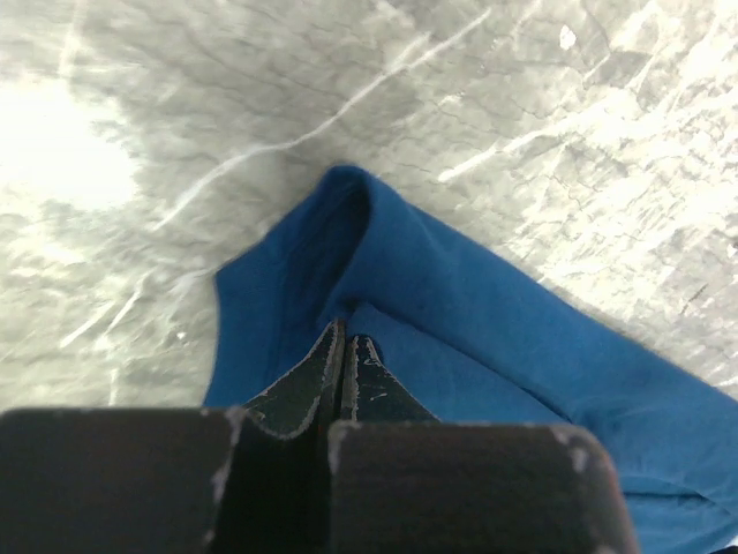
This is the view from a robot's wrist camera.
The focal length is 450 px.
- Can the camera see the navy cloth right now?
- yep
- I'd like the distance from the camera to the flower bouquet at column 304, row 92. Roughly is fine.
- I can't see the flower bouquet here.
